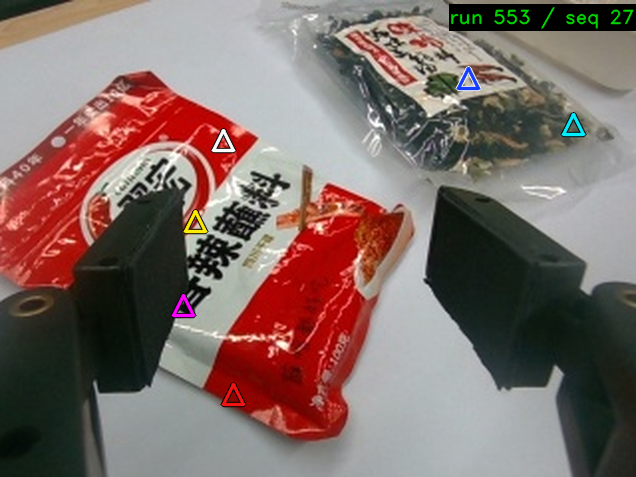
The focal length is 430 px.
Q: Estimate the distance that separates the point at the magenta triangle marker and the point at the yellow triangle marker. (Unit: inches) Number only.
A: 2.2
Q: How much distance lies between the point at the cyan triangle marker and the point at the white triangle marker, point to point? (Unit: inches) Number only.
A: 9.9
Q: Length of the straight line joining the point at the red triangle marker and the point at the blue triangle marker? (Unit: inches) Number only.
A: 10.7
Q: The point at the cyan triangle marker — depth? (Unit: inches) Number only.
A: 12.9
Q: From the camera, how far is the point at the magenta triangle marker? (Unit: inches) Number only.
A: 8.1
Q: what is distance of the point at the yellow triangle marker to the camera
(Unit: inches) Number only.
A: 9.5
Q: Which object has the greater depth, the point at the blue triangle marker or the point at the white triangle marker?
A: point at the blue triangle marker
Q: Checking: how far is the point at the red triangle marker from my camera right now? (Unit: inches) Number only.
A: 7.5
